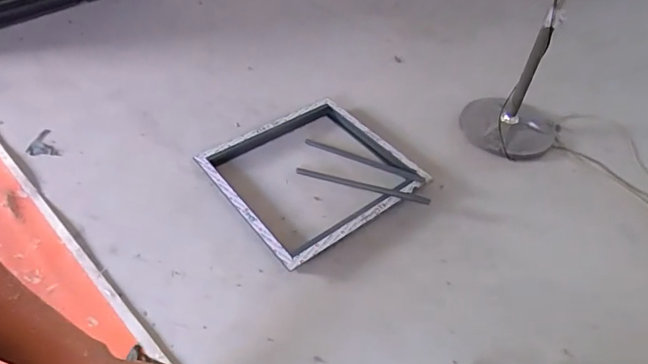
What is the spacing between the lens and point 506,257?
1564 mm

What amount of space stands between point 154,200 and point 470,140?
1465 millimetres

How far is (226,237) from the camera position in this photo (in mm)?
1585

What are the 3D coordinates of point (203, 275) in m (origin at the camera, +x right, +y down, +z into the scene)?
(-0.423, 0.327, 1.505)

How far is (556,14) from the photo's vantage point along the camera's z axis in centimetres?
165.7

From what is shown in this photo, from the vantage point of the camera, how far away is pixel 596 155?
2.00 meters

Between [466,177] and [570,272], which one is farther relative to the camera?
[466,177]

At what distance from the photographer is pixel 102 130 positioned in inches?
81.29

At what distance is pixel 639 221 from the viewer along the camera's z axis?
169.4 centimetres

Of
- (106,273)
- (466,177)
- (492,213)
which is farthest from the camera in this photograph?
(466,177)

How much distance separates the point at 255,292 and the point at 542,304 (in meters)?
0.96

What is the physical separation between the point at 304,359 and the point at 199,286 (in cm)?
43.8

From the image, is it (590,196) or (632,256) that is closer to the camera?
(632,256)

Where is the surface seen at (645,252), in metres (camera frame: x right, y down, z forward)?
(1.176, 0.258, 1.601)

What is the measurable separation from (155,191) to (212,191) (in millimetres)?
247

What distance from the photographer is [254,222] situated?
160.5cm

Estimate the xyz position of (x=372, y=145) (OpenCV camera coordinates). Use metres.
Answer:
(0.218, -0.162, 1.944)

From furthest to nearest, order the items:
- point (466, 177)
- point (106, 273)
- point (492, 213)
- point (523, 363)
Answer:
point (466, 177) → point (492, 213) → point (106, 273) → point (523, 363)

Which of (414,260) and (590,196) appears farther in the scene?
(590,196)

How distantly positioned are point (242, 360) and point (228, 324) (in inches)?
4.81

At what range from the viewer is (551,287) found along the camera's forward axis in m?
1.48

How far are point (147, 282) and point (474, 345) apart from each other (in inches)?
43.41

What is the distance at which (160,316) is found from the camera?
1404 millimetres
